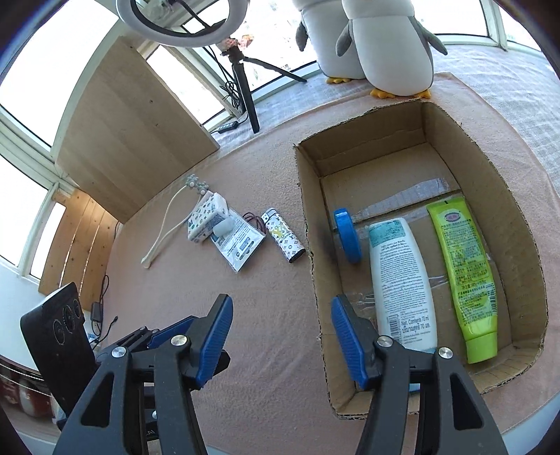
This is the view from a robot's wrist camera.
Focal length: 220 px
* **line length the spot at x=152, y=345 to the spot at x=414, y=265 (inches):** 9.5
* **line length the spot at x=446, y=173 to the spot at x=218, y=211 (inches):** 12.0
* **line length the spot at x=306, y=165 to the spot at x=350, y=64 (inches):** 11.0
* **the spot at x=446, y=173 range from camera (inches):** 6.9
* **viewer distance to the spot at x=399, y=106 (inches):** 6.8
